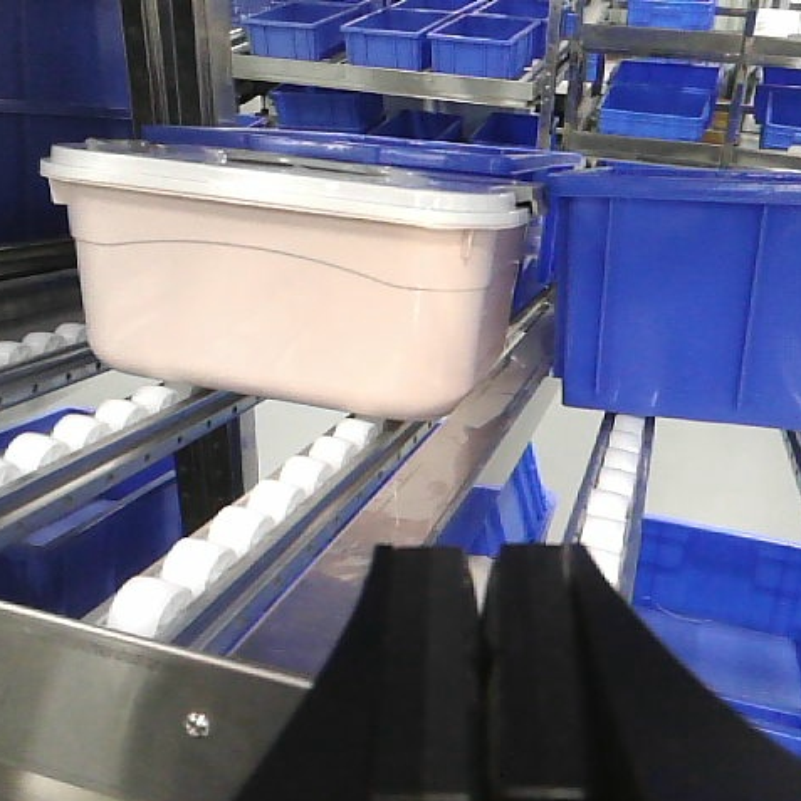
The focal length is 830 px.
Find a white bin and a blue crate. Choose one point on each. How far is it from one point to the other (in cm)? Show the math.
White bin: pixel (289, 277), depth ≈ 50.9 cm
Blue crate: pixel (776, 294), depth ≈ 55.6 cm
Difference across the image ≈ 31.4 cm
Depth difference = 55.6 - 50.9 = 4.7 cm
Straight-line distance = √(difference across the image² + depth difference²) = √(31.4² + 4.7²) = 31.7 cm
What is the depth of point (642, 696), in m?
0.080
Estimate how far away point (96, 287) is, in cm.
55.4
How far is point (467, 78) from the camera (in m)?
2.518
